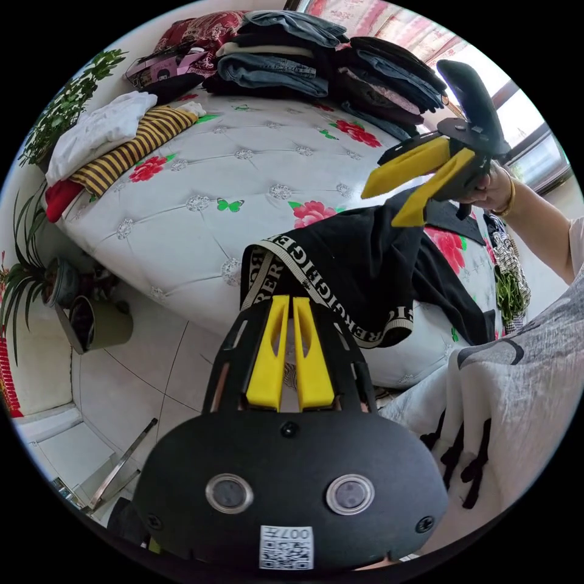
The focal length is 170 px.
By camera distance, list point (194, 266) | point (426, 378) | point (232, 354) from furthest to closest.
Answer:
point (426, 378) → point (194, 266) → point (232, 354)

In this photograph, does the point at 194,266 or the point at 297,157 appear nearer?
the point at 194,266

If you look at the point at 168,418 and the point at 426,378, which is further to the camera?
the point at 168,418

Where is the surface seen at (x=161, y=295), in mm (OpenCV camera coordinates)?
(-170, -1, 182)

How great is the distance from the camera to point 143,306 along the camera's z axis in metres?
0.83

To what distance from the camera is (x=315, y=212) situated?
234 millimetres

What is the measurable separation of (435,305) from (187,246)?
405 millimetres

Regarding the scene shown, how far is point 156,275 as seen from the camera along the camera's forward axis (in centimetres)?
17.3

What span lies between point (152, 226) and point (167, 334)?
922 millimetres

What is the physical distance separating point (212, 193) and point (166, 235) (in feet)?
0.29

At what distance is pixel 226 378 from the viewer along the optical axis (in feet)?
0.22

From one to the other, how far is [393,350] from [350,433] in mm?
213

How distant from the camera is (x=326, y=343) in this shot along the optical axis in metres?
0.09

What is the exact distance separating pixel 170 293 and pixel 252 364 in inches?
6.89

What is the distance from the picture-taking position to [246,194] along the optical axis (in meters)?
0.22

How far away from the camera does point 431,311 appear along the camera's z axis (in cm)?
24.5

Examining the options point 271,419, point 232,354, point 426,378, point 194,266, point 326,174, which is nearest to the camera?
point 271,419

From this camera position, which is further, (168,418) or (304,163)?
(168,418)

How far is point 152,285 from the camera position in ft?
0.58

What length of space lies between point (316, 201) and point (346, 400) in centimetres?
26.2

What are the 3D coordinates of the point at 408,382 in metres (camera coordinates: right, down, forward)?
(0.193, 0.145, 0.230)

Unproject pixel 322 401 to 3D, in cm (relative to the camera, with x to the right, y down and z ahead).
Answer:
(1.1, 4.2, 6.1)

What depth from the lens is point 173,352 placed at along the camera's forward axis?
826 mm
